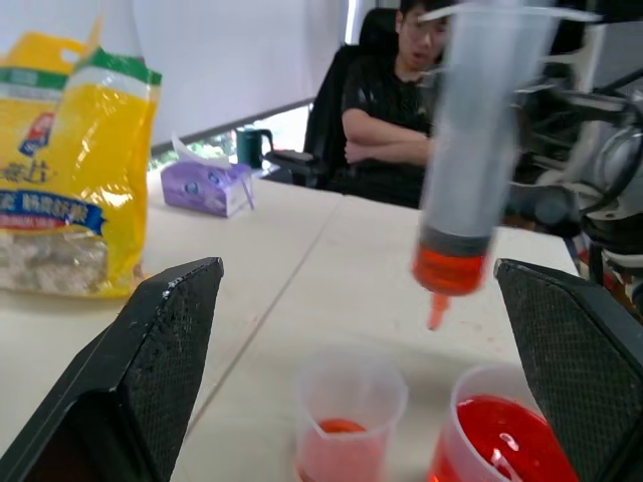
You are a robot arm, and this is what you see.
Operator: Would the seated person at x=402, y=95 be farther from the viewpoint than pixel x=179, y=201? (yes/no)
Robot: Yes
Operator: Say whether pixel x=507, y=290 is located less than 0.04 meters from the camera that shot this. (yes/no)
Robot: No
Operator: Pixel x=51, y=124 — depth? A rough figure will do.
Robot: About 41 centimeters
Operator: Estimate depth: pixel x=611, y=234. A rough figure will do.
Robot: About 31 centimeters
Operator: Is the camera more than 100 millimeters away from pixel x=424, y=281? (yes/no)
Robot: Yes
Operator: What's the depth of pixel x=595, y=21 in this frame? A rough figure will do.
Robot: About 20 centimeters
